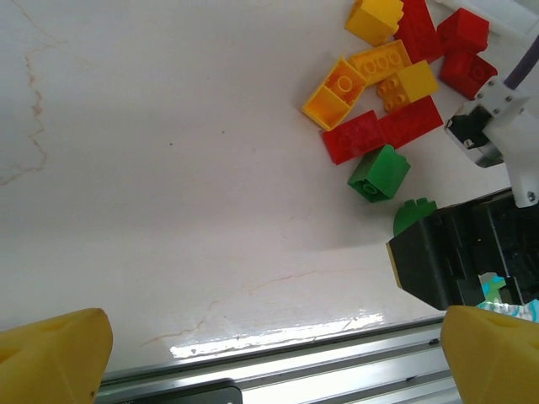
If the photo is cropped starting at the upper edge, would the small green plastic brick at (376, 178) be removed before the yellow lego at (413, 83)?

No

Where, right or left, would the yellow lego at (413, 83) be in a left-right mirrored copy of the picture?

Left

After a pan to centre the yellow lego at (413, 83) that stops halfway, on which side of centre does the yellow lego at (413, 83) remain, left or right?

Right

